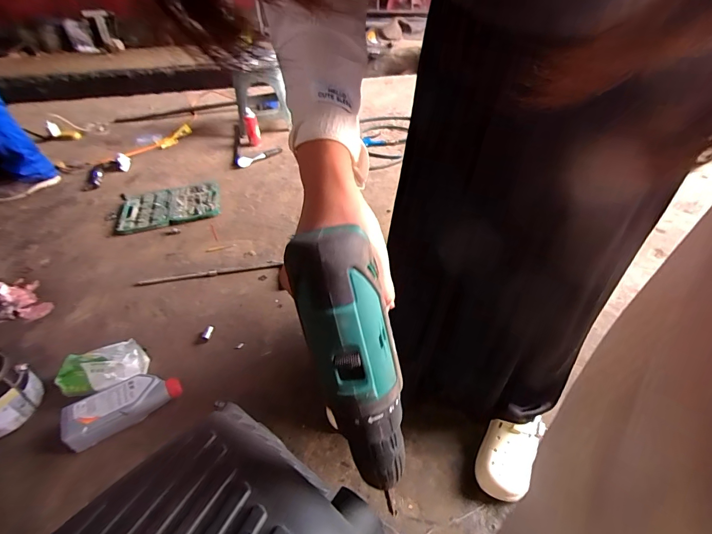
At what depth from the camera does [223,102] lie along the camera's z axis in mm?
2330

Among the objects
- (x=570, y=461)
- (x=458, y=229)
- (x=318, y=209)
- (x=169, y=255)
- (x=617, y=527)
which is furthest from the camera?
(x=169, y=255)

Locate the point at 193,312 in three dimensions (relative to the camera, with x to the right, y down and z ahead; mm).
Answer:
(-494, 138, 1110)

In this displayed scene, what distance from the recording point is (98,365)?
0.870 meters

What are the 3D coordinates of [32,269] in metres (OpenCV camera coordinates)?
(-1.170, 0.008, 1.319)

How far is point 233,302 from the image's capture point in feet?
3.723

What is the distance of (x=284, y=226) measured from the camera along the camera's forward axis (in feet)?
4.813

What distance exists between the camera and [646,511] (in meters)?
0.103

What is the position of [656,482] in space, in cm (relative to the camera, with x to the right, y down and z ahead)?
(8.6, 6.2, 10.4)

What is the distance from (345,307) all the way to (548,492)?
119mm

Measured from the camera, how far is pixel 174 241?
1381 mm

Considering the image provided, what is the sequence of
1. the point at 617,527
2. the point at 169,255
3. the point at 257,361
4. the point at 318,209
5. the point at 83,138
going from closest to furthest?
the point at 617,527, the point at 318,209, the point at 257,361, the point at 169,255, the point at 83,138

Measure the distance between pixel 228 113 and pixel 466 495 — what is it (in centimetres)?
228.5

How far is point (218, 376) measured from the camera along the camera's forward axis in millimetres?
938

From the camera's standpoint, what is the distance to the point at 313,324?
20.9cm

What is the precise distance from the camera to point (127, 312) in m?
1.118

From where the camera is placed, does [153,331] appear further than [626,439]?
Yes

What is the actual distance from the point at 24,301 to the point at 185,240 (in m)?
0.519

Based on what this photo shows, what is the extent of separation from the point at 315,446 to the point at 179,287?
2.290ft

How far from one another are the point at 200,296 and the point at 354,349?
1070 millimetres

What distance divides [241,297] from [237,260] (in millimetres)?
183

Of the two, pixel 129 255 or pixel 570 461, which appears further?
pixel 129 255

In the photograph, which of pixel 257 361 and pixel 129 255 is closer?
pixel 257 361
